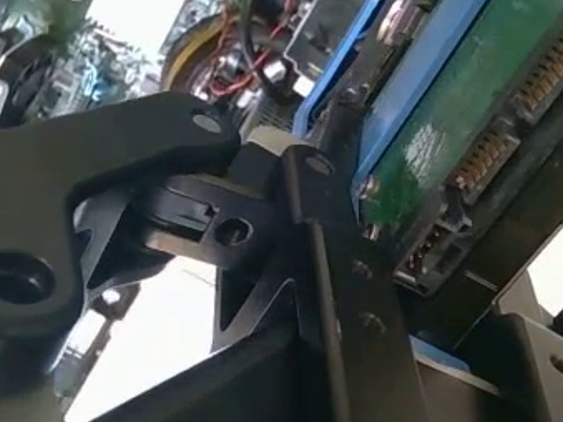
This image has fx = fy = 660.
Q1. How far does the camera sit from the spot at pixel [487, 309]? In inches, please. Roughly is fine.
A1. 4 in

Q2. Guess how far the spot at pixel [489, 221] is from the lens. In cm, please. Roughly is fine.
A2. 10 cm

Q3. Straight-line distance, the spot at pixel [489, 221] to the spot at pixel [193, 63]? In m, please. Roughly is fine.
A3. 0.27 m

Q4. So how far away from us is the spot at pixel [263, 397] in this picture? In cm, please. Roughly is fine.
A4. 8 cm

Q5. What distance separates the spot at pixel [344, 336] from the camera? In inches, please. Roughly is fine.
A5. 3 in

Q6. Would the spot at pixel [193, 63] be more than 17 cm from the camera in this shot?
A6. yes

